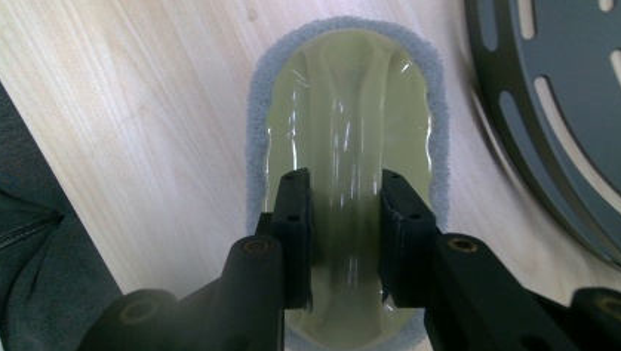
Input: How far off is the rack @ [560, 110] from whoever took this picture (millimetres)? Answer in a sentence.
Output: Seen from the camera, the rack @ [560, 110] lies at a depth of 176mm.
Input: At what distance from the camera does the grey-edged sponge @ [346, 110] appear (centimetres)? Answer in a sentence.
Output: The z-distance from the camera to the grey-edged sponge @ [346, 110] is 8.8cm.
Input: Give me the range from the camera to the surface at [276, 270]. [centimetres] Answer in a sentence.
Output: From the viewpoint of this photo, the surface at [276, 270] is 6.4cm away.
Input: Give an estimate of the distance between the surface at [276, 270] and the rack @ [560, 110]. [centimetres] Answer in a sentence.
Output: The rack @ [560, 110] lies at a distance from the surface at [276, 270] of about 19.1cm.
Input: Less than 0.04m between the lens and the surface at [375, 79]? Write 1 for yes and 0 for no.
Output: 0
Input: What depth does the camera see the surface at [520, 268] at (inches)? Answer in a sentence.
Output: Along the camera's viewing axis, the surface at [520, 268] is 7.6in out.
